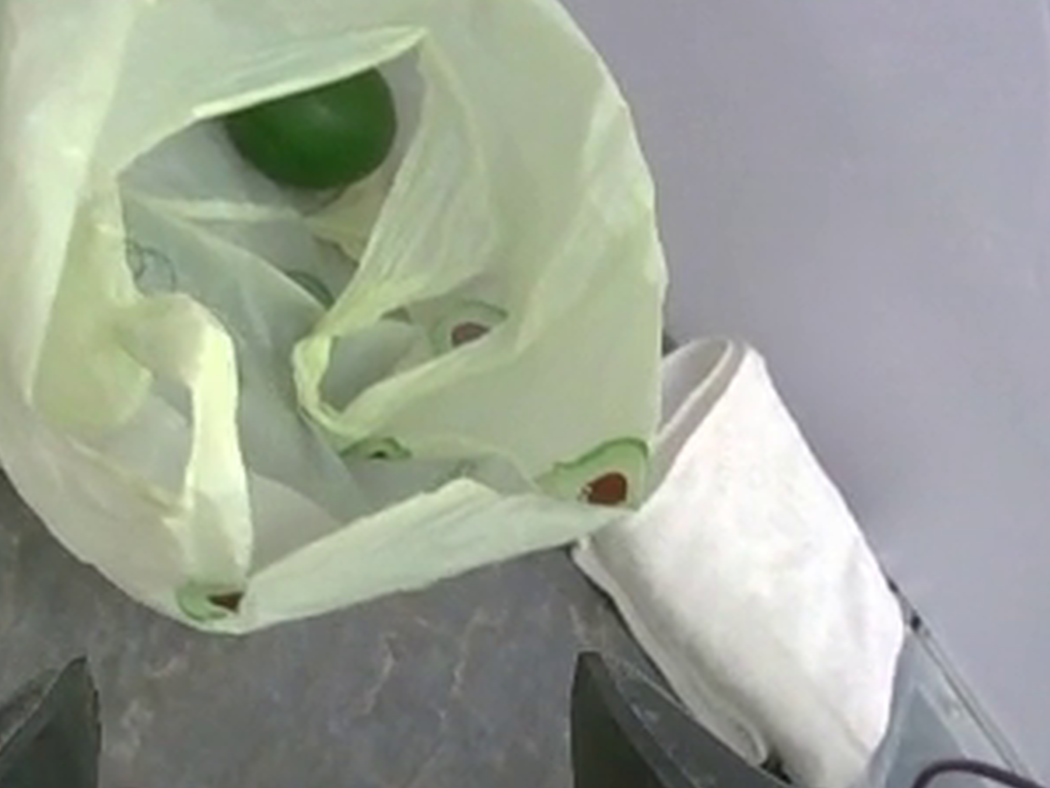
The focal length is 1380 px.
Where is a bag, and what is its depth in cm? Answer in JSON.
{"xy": [281, 404], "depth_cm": 60.1}
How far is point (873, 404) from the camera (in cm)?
87.3
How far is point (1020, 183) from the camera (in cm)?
76.1
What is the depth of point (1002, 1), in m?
0.717
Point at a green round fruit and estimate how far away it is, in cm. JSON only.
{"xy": [320, 138], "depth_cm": 62.8}
